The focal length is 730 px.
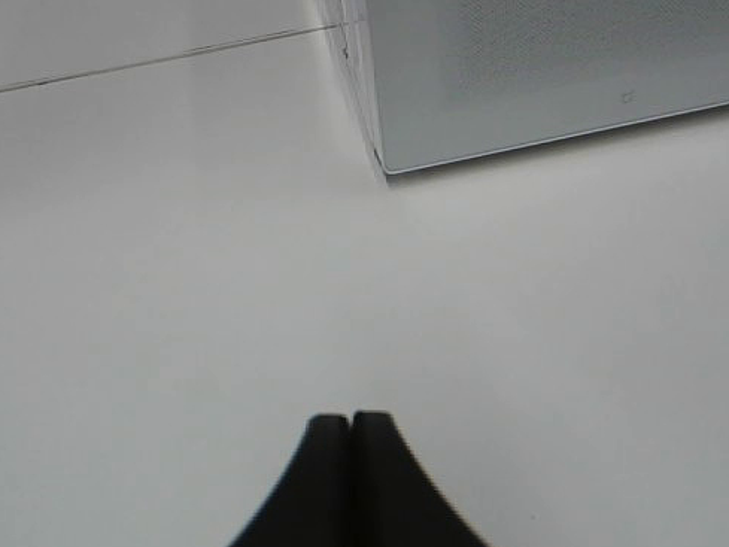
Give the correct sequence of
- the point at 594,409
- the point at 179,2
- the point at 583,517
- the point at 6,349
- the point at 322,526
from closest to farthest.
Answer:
1. the point at 322,526
2. the point at 583,517
3. the point at 594,409
4. the point at 6,349
5. the point at 179,2

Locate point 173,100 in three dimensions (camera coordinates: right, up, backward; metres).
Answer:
(-0.170, 0.154, -0.652)

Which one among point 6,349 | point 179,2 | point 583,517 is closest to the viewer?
point 583,517

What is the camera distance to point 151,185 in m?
0.576

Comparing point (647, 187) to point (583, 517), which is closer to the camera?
point (583, 517)

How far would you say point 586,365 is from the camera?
42.1 centimetres

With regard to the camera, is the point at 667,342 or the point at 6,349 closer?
the point at 667,342

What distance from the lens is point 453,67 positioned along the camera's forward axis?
457 millimetres

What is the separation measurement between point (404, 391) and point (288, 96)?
1.049 ft

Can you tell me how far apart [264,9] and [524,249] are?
0.403m

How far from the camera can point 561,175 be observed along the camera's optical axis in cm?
52.7

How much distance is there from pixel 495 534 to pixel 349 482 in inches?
11.49

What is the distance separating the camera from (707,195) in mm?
497

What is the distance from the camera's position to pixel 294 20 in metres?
0.712

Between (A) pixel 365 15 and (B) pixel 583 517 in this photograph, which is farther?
(A) pixel 365 15

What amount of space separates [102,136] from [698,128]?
474 mm

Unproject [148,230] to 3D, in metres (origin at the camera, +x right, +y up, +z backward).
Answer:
(-0.160, 0.032, -0.542)

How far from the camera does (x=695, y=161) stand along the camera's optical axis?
20.50 inches

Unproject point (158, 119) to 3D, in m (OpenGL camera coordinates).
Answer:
(-0.178, 0.133, -0.634)

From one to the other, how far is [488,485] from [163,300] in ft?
0.805

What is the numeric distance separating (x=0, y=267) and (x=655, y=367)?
1.461ft

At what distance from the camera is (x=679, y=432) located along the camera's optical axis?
387 millimetres

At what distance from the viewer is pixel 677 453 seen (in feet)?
1.245
